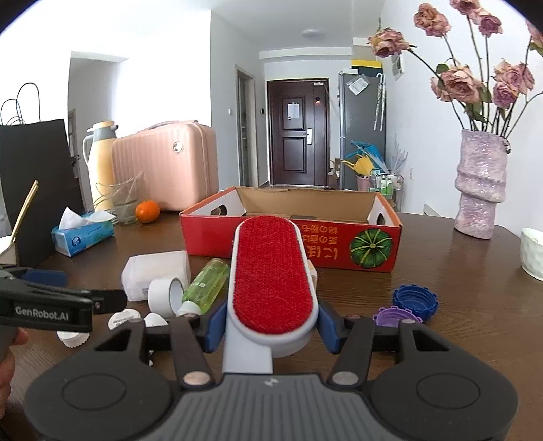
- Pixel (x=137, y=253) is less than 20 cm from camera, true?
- No
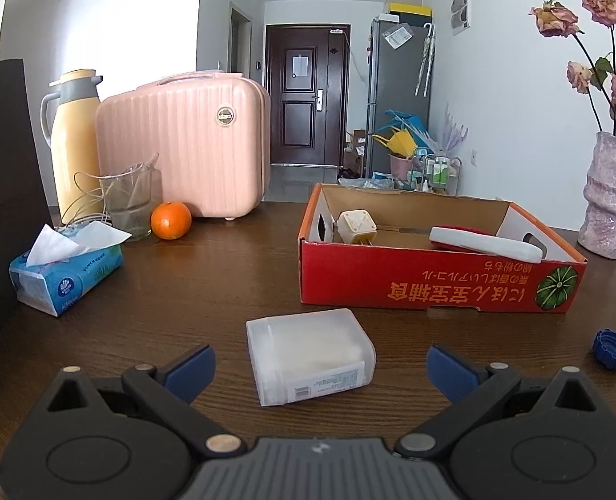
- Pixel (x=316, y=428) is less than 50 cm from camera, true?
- Yes
